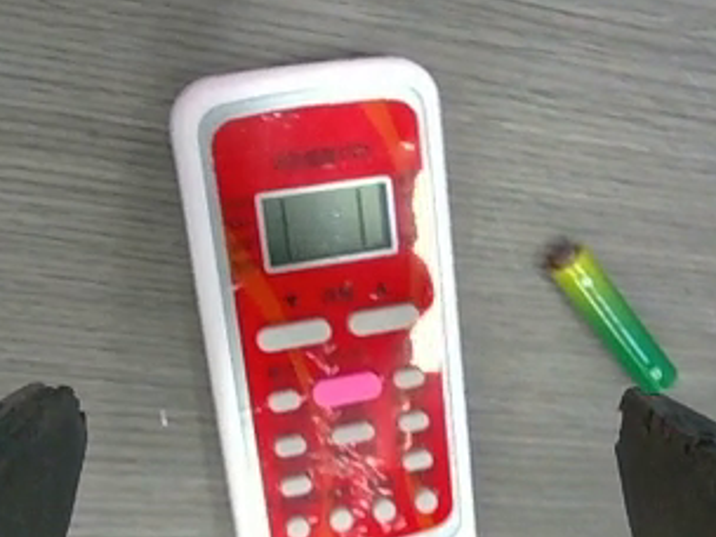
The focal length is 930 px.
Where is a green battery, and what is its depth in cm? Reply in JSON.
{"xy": [573, 267], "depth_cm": 20.8}
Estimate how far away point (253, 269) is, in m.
0.182
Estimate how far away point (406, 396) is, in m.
0.196
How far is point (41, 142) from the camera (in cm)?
18.2
